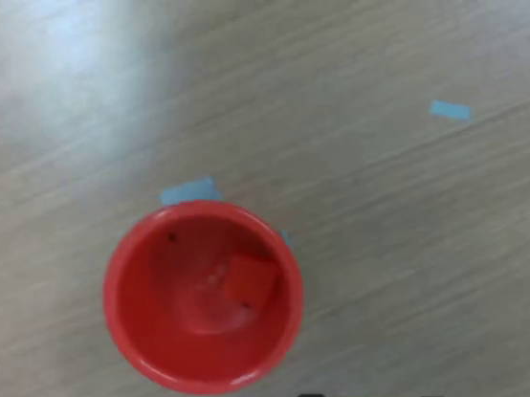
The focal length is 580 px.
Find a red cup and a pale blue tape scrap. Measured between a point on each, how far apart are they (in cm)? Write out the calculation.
Red cup: at (203, 282), depth: about 34.7 cm
Pale blue tape scrap: at (443, 109), depth: about 34.2 cm
Offset across the image: about 17.3 cm
Depth offset = 34.7 - 34.2 = 0.5 cm
Distance = sqrt(offset across the image^2 + depth offset^2) = sqrt(17.3^2 + 0.5^2) = 17.3 cm
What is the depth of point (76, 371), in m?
0.359
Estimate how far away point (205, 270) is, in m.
0.346
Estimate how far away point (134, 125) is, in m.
0.337
